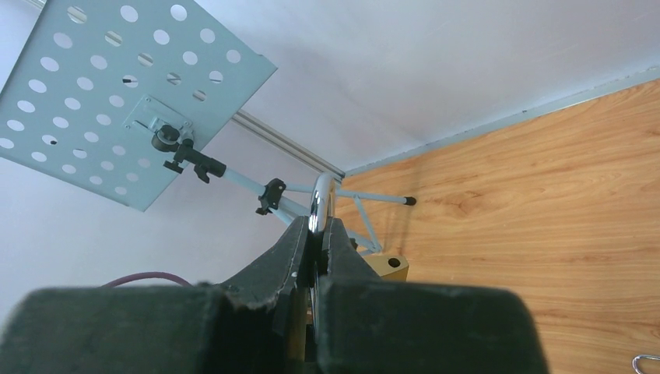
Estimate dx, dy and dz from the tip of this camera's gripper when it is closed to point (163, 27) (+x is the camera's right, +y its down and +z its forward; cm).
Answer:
(-21.2, -22.8, 29.4)

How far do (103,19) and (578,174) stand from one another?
69.2 cm

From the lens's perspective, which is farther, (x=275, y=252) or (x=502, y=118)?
(x=502, y=118)

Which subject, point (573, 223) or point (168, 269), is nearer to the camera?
point (573, 223)

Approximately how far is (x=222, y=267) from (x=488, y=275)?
0.597 meters

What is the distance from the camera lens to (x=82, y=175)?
1.881ft

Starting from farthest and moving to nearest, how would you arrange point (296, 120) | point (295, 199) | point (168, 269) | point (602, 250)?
point (295, 199) > point (296, 120) > point (168, 269) > point (602, 250)

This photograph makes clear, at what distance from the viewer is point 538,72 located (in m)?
0.548

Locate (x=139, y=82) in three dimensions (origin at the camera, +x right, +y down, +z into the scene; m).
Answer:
(-0.273, -0.150, 0.484)

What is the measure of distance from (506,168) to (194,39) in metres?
0.549

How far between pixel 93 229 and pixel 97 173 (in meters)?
0.179

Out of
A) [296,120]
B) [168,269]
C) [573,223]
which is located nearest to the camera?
[573,223]

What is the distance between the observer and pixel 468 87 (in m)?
0.619

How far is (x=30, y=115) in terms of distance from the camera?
1.586ft

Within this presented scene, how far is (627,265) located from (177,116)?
0.650m

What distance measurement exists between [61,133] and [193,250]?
14.89 inches

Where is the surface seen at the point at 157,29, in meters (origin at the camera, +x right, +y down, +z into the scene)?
(-0.227, -0.209, 0.443)

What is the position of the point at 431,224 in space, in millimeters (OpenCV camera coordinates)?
(212, 78, 673)

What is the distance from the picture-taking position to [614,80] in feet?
1.684

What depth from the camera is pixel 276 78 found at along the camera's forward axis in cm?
75.3

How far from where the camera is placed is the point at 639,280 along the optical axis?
387 mm

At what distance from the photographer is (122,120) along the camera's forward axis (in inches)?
20.40

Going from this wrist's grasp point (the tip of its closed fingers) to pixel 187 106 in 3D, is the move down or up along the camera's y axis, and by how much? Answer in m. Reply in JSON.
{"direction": "up", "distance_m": 0.142}

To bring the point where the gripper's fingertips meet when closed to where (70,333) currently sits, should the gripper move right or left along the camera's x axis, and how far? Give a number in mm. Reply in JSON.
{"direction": "left", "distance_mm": 19}

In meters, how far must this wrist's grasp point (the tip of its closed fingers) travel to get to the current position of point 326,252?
0.049

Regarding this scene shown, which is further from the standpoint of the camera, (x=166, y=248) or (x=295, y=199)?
(x=295, y=199)

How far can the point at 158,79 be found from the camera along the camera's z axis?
0.487m
